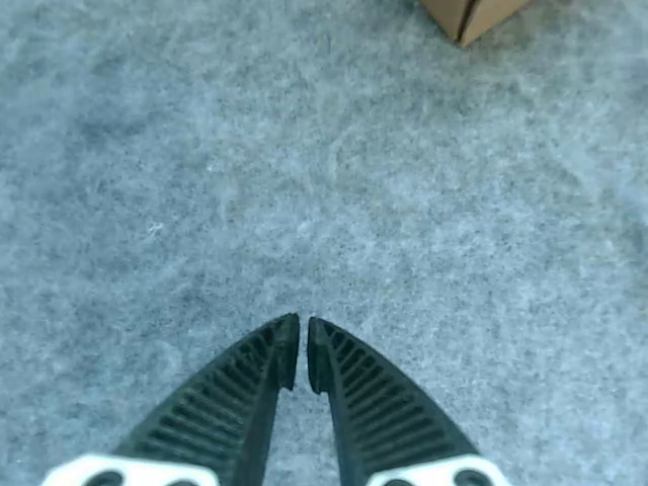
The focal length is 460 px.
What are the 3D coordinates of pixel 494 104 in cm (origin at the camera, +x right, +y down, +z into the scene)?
(5.0, -4.3, 14.3)

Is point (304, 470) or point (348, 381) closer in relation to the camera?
point (348, 381)

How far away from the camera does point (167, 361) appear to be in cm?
14.1

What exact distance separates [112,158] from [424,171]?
0.335 ft

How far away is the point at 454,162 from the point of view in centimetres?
14.2

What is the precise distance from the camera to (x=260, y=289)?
0.14 metres

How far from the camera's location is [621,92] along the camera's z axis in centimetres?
14.1

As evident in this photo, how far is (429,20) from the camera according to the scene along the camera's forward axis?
0.15 meters

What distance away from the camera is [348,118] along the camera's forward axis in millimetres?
147

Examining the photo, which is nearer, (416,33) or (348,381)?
(348,381)

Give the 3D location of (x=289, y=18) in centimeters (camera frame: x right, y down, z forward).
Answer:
(-1.6, -7.5, 15.3)

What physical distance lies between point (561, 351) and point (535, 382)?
0.01 meters

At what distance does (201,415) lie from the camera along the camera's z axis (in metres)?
0.09

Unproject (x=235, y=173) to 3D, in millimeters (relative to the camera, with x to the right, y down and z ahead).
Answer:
(-32, -22, 147)

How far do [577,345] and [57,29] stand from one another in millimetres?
200

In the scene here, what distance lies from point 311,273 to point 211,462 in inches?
2.74

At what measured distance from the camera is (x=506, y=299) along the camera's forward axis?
136mm

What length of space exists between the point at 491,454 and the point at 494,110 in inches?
4.02

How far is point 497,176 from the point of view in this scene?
140 mm

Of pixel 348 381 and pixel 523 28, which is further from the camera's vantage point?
pixel 523 28

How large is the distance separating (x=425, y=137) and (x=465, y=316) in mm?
57
